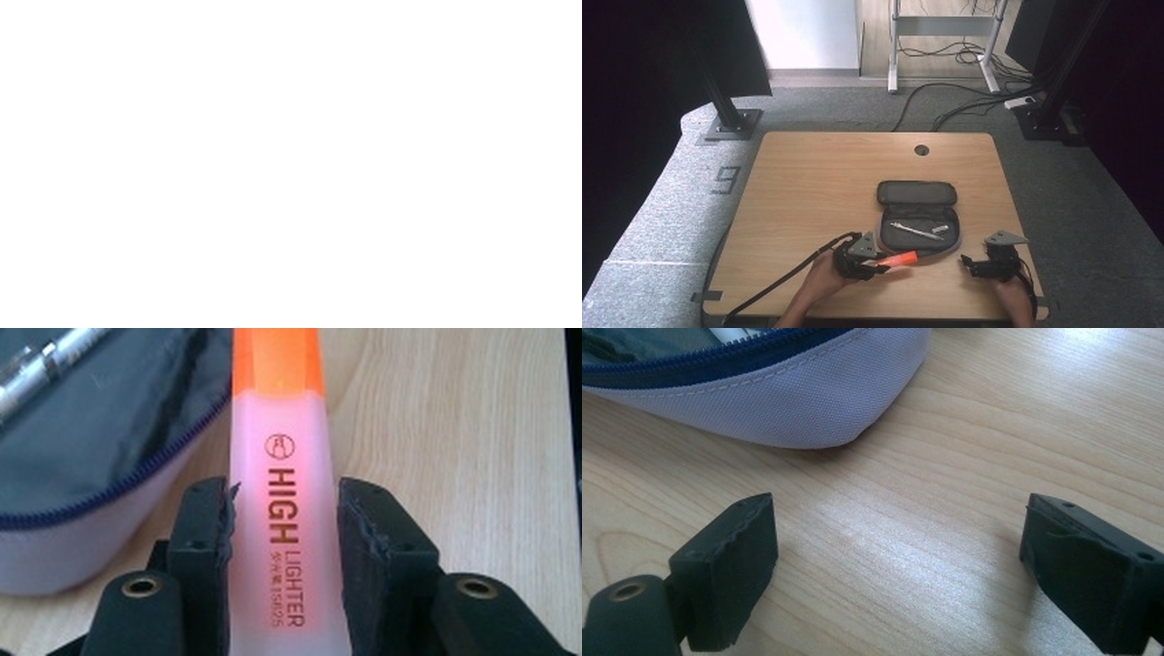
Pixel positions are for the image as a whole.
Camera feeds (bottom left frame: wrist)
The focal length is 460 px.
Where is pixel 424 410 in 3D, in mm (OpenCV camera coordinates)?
(56, -34, 203)

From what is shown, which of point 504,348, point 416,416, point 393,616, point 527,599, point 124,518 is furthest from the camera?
point 504,348

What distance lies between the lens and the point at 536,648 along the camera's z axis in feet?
0.208

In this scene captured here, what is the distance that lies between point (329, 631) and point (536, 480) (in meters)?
0.135

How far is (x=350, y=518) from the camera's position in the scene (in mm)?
98

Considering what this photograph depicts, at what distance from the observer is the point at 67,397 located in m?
0.179

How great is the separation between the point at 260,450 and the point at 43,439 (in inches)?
4.07

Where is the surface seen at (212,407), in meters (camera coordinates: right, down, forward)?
(-0.025, -0.027, 0.148)

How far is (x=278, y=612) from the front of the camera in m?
0.091

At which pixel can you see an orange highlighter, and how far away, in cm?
(284, 533), 9.9 cm

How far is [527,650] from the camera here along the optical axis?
6.3cm

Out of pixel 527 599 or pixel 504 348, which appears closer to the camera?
pixel 527 599

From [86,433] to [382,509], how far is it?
12.3 cm

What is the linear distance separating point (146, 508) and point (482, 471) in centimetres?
12.9

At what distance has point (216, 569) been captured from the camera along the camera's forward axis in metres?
0.078

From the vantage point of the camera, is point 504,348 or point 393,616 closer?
point 393,616

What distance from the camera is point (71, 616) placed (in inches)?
5.65

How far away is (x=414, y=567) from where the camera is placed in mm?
79
